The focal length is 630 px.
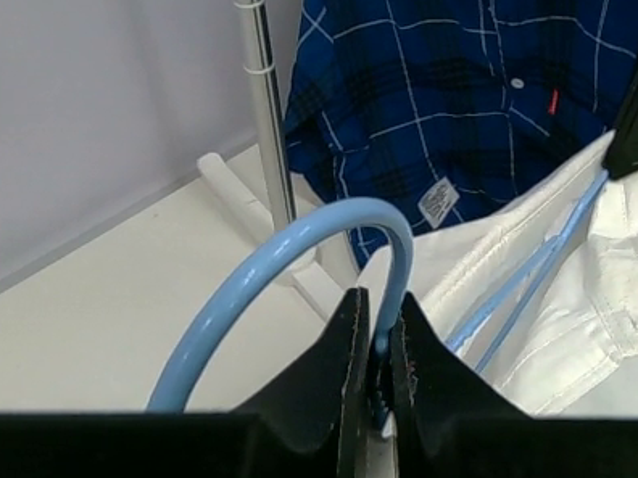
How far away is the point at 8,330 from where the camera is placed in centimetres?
67.8

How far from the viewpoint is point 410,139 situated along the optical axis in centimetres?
70.7

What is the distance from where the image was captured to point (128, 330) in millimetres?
659

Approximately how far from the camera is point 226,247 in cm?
70.9

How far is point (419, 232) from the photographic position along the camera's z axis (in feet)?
2.139

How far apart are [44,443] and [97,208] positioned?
2.479 feet

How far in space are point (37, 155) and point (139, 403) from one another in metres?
0.271

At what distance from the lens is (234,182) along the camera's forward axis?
0.739 m

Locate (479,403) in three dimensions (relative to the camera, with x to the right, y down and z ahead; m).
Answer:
(0.021, 0.022, 0.081)

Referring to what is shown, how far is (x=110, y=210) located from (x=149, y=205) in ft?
0.142

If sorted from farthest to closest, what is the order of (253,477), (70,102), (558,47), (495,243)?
(70,102)
(558,47)
(495,243)
(253,477)

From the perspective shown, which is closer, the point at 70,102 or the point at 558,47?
the point at 558,47

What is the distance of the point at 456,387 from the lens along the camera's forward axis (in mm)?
87

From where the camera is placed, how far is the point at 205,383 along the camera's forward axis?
606 millimetres

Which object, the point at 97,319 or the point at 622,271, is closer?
the point at 622,271

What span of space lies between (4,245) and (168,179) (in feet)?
0.618

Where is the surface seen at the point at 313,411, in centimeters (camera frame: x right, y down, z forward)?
(-0.1, 2.2, 8.1)

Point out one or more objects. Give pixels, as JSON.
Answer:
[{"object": "hanger", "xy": [342, 213]}]
